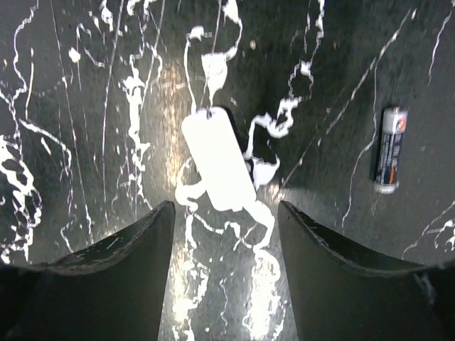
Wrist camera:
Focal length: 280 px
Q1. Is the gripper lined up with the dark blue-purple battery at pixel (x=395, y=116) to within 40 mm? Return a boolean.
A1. False

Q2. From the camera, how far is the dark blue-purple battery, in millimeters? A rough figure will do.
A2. Its depth is about 130 mm.

